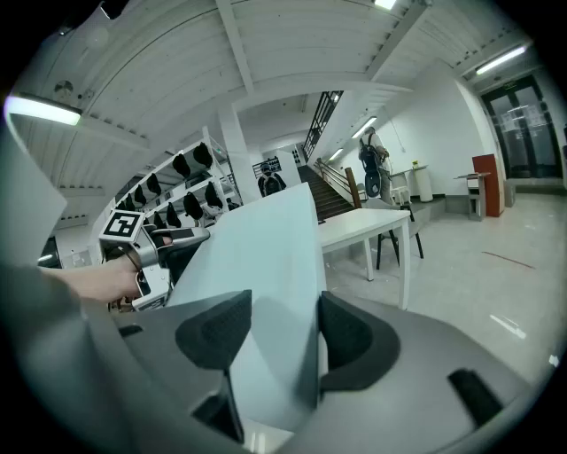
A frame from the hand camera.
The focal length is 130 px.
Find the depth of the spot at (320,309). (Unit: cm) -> Roughly 9.0 cm from the viewpoint.
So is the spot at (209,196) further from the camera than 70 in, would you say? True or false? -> false
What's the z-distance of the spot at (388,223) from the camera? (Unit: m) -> The depth is 0.628 m.
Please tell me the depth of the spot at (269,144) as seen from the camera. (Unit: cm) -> Looks like 636.4 cm.
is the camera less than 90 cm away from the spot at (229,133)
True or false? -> false
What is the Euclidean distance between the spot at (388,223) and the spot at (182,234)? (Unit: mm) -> About 859 mm apart.
